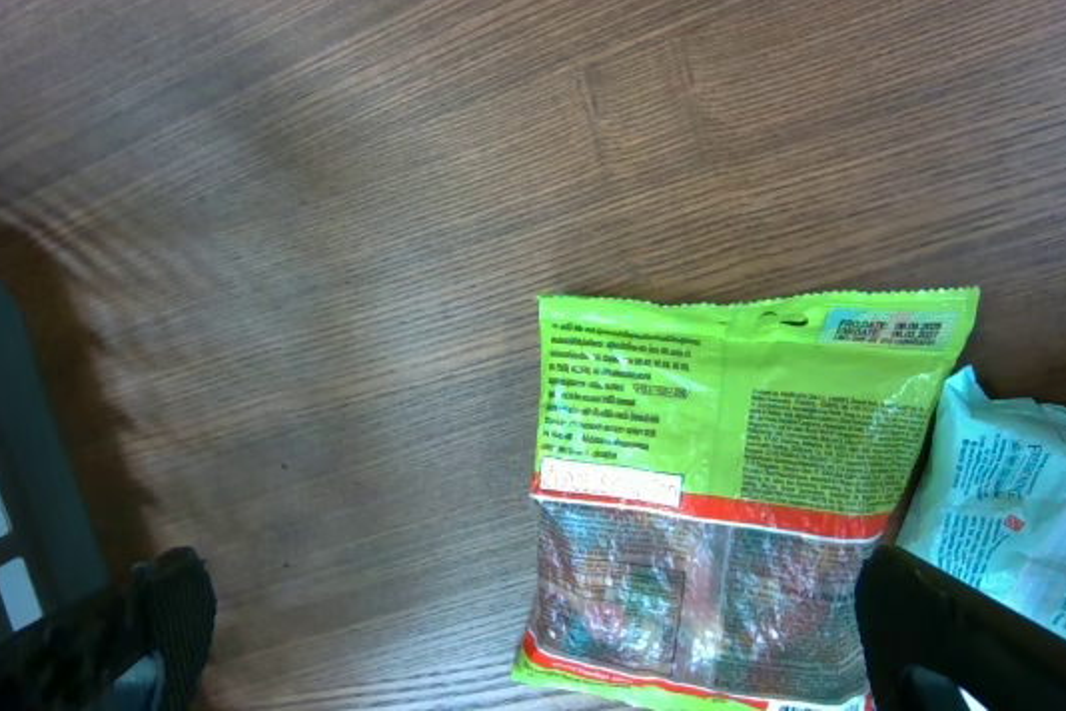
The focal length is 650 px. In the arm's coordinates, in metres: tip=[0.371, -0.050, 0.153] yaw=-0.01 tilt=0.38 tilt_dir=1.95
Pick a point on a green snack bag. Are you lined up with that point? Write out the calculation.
Green snack bag: pixel (733, 414)
Spot straight below the gripper: (596, 411)
Gap right in the image ~ 0.047 m
Gap up in the image ~ 0.000 m
Image right, in the arm's axes = (cos(yaw), sin(yaw)) = (cos(-0.01), sin(-0.01)) = (1.000, -0.010)
Image up, in the arm's axes = (-sin(yaw), cos(yaw)) = (0.010, 1.000)
Move = gap right * image right + gap up * image up = 0.047 * (1.000, -0.010) + 0.000 * (0.010, 1.000) = (0.047, 0.000) m
Target = tip + move = (0.371, -0.050) + (0.047, 0.000) = (0.418, -0.050) m
Distance to move = sqrt(0.047**2 + 0.000**2) = 0.047 m
Lined up (within 0.02 m)? 0.047 >= 0.02, so no
